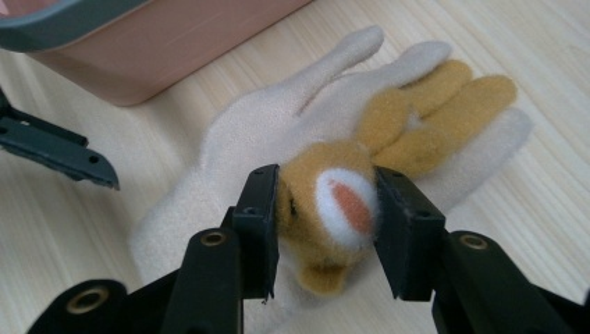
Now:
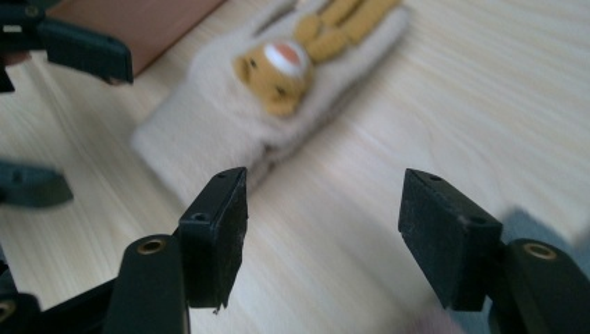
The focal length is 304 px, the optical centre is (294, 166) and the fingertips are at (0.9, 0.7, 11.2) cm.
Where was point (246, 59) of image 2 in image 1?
[284, 190]
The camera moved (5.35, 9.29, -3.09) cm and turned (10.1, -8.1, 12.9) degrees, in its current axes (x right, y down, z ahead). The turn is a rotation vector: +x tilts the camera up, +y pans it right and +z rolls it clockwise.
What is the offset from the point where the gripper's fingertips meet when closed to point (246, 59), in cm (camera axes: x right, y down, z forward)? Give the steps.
Match in image 1: (284, 190)
Lens distortion: small
Corrected for the turn = (284, 190) rotated by (-10.1, 8.1, -12.9) degrees = (339, 242)
Disparity in y = 242 - 59 = 183 px
Pixels from centre = 242 - 166 = 76 px
Depth = (focal length * move down - pixels from centre * move ahead) / disparity = (304 * 9.29 - 76 * (-3.09)) / 183 = (2824.16 - (-234.84)) / 183 = 3059 / 183 = 16.7 cm
Right of the camera = (x - centre x) * depth / focal length = (246 - 294) * 16.7 / 304 = -2.6 cm
Down from the camera = (y - centre y) * depth / focal length = (59 - 166) * 16.7 / 304 = -5.9 cm
Offset = (right, down, depth) - fingertips = (-2.6, -5.9, 16.7) - (0.9, 0.7, 11.2) = (-3.5, -6.6, 5.5) cm
If I closed now, would that point be between the fingertips? no
